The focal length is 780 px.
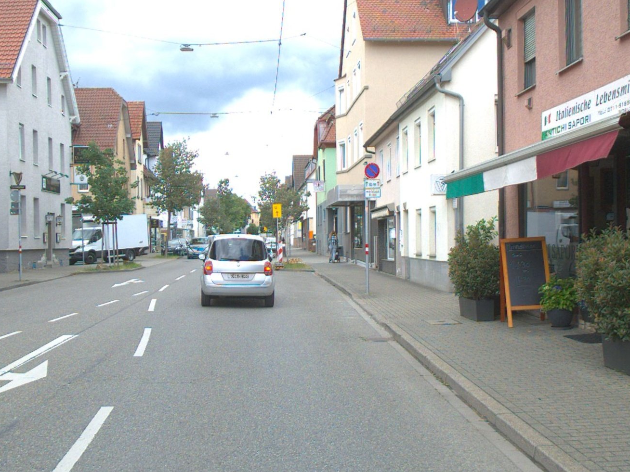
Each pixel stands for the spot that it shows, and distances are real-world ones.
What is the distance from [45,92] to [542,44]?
3114 cm

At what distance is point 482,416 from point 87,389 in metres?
3.85

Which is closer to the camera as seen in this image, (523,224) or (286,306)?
(523,224)

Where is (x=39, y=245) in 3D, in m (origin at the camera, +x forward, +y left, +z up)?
(37.32, 13.43, -0.43)

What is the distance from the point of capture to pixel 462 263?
13877 millimetres

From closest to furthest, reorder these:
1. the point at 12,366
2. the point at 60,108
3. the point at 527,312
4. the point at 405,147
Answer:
1. the point at 12,366
2. the point at 527,312
3. the point at 405,147
4. the point at 60,108

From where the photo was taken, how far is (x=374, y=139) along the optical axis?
3119 cm

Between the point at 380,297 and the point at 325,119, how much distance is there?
42820 millimetres

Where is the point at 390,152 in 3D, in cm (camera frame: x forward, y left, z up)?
(2980, -288, 304)

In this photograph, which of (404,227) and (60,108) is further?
(60,108)

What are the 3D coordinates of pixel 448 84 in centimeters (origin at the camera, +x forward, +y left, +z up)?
(1984, -337, 365)

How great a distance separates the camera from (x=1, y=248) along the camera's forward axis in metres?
33.0

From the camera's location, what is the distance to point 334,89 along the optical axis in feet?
145

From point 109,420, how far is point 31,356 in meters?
3.86

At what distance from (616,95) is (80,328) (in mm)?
8913

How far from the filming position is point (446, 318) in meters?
14.0

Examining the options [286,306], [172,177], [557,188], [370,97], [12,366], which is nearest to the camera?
[12,366]

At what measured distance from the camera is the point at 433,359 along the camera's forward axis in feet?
31.7

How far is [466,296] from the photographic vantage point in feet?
46.3

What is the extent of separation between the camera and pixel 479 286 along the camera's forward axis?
1349 centimetres

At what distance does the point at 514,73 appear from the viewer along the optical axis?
1487 cm

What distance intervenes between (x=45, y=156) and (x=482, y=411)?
3525 centimetres

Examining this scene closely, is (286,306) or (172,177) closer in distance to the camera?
(286,306)
